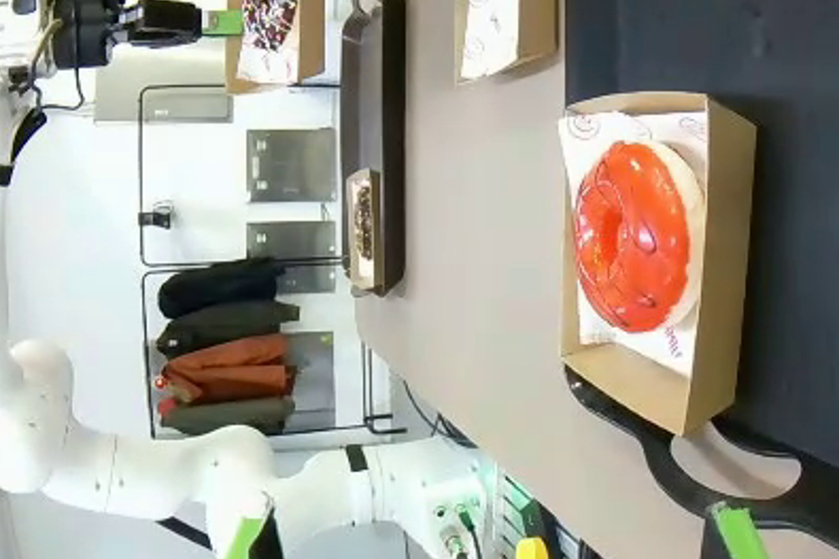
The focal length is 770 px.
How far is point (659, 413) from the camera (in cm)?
34.8
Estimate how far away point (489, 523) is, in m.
1.049
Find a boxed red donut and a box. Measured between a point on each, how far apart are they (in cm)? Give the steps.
Boxed red donut: at (655, 160), depth ~ 33.5 cm
Box: at (674, 402), depth ~ 34.8 cm
Offset in the image plane ~ 11.1 cm
Depth offset = 34.8 - 33.5 = 1.3 cm
Distance = sqrt(offset in the image plane**2 + depth offset**2) = sqrt(11.1**2 + 1.3**2) = 11.2 cm
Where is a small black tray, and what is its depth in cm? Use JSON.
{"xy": [372, 32], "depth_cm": 92.4}
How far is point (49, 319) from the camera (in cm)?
392.2
